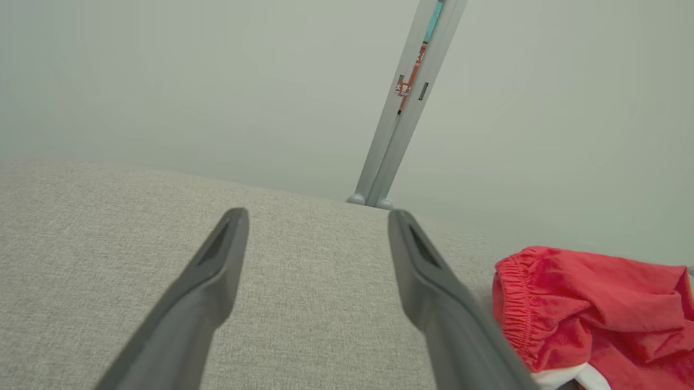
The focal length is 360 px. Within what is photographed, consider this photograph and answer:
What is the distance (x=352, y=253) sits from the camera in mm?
346

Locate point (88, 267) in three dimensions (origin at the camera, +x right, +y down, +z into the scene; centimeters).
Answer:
(-19.1, 5.4, 23.6)

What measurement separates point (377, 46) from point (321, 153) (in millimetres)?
226

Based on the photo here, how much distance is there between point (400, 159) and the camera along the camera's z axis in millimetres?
765

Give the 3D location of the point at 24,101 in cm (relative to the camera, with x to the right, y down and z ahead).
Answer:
(-60.7, -17.9, 58.7)

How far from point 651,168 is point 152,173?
3.412 feet

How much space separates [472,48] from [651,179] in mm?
572

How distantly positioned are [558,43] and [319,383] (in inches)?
29.47

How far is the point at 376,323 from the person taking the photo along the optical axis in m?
0.27

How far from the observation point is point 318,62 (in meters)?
0.64

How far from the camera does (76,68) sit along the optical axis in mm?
579

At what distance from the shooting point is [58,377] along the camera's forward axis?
169 millimetres

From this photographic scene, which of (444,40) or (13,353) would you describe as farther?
(444,40)

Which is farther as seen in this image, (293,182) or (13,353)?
(293,182)

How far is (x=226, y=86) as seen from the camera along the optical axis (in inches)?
25.13

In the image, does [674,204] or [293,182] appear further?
[674,204]

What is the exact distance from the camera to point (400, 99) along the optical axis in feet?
2.30
